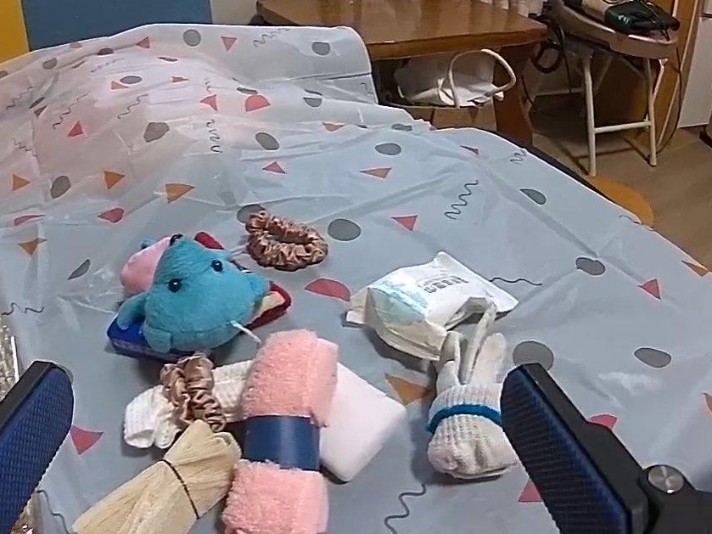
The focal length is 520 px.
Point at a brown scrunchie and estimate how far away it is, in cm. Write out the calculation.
Position in the image: (285, 238)
Edge pixels: (246, 233), (325, 258)
Apparent span = √((325 − 246)² + (258 − 233)²) = 83 px
Physical span ≈ 7.4 cm
Distance from the camera = focal length × physical span / apparent span = 520 × 7.4 / 83 = 46.4 cm
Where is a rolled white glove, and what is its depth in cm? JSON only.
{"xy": [468, 407], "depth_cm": 27.2}
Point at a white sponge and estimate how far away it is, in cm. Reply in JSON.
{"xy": [366, 424], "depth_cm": 29.3}
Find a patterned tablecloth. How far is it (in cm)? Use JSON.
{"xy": [468, 212], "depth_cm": 51.0}
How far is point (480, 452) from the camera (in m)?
0.257
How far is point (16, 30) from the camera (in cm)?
89.7
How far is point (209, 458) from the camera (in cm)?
26.7
